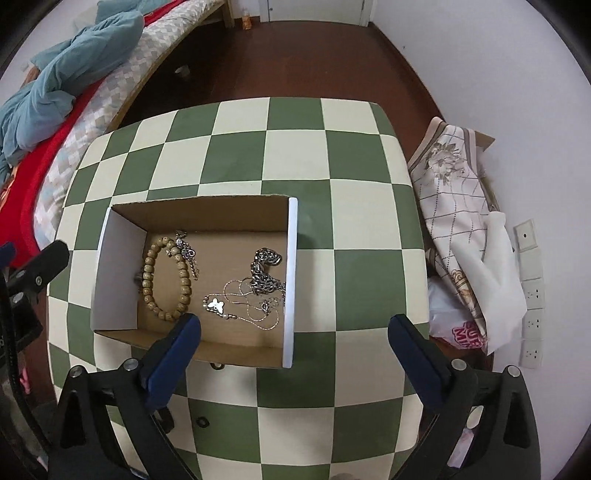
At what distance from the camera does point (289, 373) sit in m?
0.20

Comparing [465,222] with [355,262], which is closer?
[355,262]

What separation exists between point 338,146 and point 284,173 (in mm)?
80

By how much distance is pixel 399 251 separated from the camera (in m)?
0.23

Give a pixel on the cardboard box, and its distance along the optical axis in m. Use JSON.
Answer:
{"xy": [292, 281], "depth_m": 0.146}

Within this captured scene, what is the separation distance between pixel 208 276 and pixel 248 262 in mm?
44

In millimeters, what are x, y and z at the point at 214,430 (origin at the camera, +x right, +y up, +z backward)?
(-84, -191, -176)

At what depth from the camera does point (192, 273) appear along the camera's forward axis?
219 millimetres

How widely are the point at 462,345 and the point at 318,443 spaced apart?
1.708 ft

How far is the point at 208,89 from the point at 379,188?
114.3cm

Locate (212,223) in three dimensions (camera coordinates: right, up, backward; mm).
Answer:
(-78, 27, -208)

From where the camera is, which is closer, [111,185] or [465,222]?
[111,185]

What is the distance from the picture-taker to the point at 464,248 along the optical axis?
1.475 ft

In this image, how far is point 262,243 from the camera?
0.738 ft

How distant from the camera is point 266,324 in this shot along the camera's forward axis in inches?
8.12

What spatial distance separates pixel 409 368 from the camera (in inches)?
3.08

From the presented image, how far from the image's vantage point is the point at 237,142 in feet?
0.85
